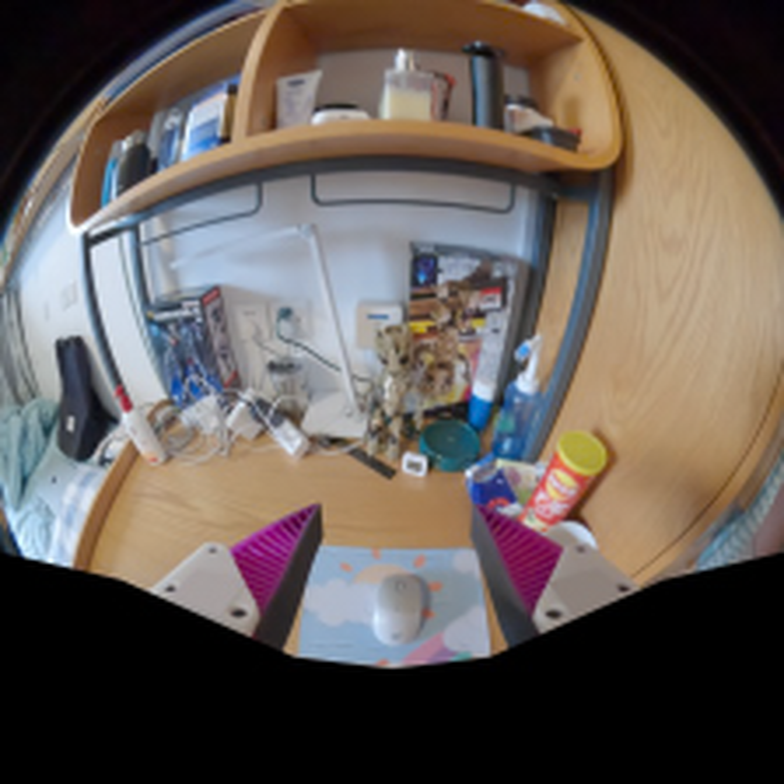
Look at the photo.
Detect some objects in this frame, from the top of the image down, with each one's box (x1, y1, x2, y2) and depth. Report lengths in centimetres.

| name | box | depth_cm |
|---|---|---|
| white desk lamp | [262, 224, 368, 438] | 65.2 |
| blue spray bottle | [494, 336, 542, 458] | 49.3 |
| white power strip | [248, 392, 312, 458] | 58.0 |
| white tube | [122, 410, 168, 466] | 45.0 |
| green round container | [420, 420, 480, 472] | 57.4 |
| red chip canister | [522, 430, 606, 532] | 30.6 |
| blue mouse pad | [298, 546, 490, 668] | 37.8 |
| white computer mouse | [371, 574, 424, 644] | 30.4 |

